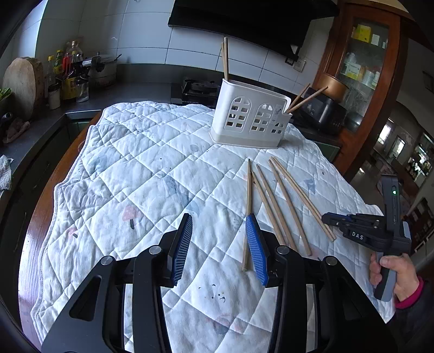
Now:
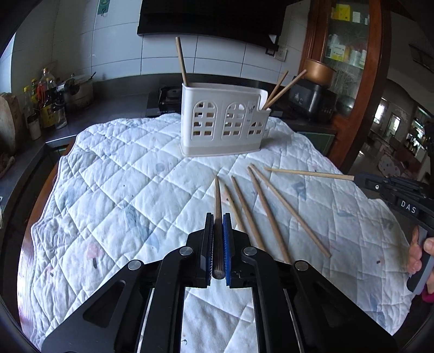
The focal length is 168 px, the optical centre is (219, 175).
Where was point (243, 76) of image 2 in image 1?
[261, 80]
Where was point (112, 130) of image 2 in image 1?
[142, 110]
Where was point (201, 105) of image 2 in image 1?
[238, 100]
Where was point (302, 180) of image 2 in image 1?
[312, 178]
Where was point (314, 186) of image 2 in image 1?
[322, 185]
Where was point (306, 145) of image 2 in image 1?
[315, 151]
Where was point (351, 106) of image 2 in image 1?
[359, 123]
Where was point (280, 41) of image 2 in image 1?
[300, 52]
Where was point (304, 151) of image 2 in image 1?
[314, 155]
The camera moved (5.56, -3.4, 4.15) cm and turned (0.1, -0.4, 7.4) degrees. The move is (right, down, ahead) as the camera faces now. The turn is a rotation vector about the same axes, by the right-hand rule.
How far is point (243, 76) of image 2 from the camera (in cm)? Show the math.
Match in image 1: (261, 80)
Lens distortion: too large to triangulate
Depth by eye ≈ 102.2 cm
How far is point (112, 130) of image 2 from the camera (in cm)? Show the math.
Match in image 1: (142, 110)
Lens distortion: too large to triangulate
Depth by eye ≈ 40.2 cm
